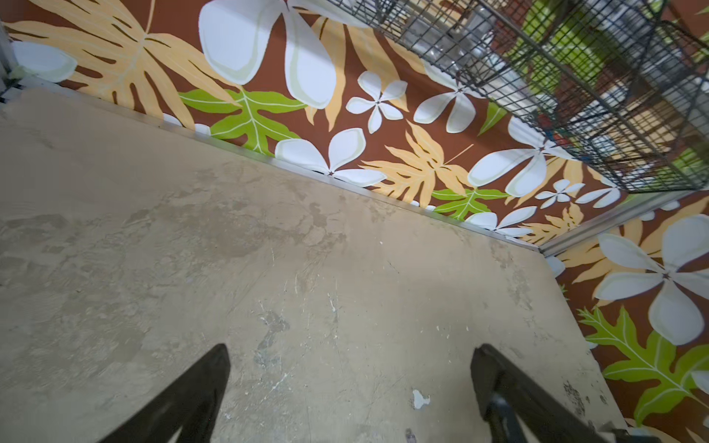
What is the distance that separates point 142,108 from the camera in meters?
0.394

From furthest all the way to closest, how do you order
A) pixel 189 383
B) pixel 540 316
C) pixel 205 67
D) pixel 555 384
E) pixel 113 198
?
1. pixel 540 316
2. pixel 555 384
3. pixel 205 67
4. pixel 113 198
5. pixel 189 383

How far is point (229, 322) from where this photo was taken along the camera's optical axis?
0.950 ft

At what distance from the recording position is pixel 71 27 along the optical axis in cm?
31.0

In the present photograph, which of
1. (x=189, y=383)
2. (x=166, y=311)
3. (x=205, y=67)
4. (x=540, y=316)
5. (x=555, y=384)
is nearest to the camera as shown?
(x=189, y=383)

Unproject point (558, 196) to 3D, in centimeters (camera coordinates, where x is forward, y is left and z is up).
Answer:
(60.3, -49.9, 5.0)

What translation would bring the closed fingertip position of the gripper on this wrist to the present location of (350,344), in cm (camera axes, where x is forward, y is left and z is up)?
(24.6, 0.4, -11.0)

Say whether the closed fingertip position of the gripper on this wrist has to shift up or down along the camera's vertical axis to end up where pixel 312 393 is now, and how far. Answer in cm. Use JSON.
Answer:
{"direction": "down", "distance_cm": 14.1}

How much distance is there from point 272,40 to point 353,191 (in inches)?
10.71

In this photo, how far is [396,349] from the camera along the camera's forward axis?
36.8 centimetres

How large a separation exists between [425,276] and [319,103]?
342mm

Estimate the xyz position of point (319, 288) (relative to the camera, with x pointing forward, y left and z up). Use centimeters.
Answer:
(36.1, 4.8, -9.5)

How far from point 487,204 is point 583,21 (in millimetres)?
368

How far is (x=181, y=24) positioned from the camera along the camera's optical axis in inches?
12.24

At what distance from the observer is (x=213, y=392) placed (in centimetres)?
8.4

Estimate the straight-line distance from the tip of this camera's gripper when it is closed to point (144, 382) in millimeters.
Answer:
258

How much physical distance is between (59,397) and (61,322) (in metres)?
0.060

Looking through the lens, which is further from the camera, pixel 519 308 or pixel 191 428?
pixel 519 308

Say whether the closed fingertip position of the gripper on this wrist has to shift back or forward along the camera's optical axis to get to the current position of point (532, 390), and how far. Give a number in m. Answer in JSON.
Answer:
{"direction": "back", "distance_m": 0.024}

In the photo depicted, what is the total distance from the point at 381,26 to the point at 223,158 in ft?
1.014

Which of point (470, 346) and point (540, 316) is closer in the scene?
point (470, 346)

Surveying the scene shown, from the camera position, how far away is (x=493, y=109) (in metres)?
0.416

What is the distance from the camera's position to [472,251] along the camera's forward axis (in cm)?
58.4

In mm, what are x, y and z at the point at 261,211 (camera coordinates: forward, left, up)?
(383, 140, 11)

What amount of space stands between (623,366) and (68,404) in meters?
0.982

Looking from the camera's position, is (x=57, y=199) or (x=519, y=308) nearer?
(x=57, y=199)

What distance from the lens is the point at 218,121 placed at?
41.7cm
